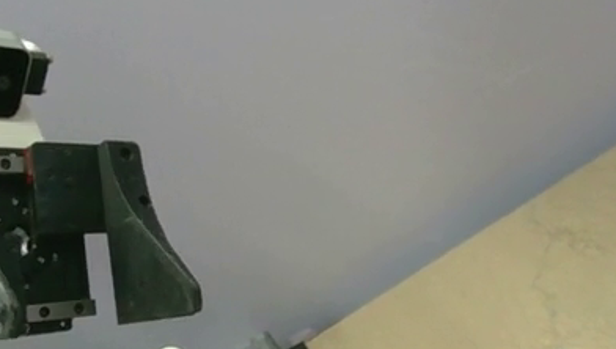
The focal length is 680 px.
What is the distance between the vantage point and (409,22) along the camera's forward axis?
72.8 centimetres

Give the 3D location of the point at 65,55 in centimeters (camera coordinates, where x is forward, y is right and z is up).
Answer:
(62.9, -23.0, 11.3)

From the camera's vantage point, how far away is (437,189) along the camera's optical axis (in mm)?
820

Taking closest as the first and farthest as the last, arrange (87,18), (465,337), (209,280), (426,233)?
(87,18), (465,337), (209,280), (426,233)

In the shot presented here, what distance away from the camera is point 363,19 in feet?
2.336

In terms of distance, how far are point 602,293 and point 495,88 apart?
24.3cm

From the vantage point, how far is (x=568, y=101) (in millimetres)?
826

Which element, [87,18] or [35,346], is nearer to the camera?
[87,18]

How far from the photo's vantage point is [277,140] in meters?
0.733

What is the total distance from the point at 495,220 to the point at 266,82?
335 millimetres

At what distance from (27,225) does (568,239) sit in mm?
576

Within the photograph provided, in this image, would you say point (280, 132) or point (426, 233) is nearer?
point (280, 132)

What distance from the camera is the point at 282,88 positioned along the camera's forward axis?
0.712 m

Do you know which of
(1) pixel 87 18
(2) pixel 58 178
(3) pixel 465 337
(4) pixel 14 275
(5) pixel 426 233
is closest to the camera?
(4) pixel 14 275

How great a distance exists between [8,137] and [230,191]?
39.9 centimetres

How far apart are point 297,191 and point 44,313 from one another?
1.486 feet

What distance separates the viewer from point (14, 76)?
1.131 feet

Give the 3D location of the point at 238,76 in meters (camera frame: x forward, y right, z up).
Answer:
(0.691, -0.072, 0.097)

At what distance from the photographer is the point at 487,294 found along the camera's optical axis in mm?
733

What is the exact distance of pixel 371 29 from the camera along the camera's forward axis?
0.719 metres

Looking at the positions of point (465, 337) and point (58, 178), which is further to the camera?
point (465, 337)

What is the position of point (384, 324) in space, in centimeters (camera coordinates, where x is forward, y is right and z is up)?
(76.2, 8.1, -16.6)

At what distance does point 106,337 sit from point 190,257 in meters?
0.142
